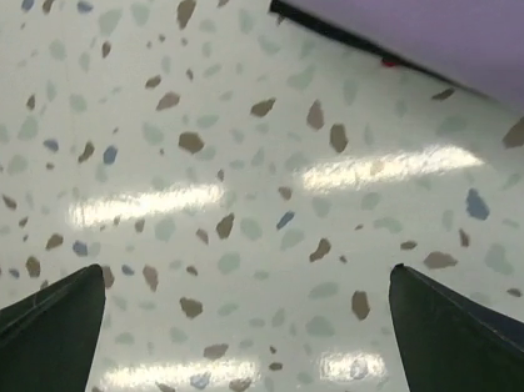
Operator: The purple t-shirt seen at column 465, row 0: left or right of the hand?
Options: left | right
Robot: right
